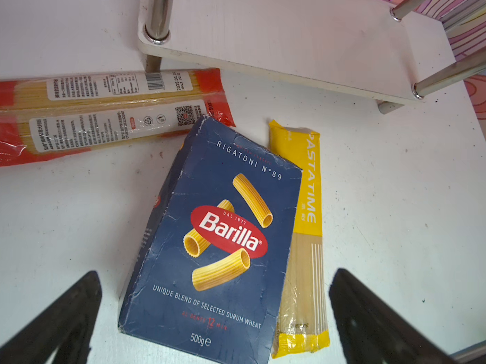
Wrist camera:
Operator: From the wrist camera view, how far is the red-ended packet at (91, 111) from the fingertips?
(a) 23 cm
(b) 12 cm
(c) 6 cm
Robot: a
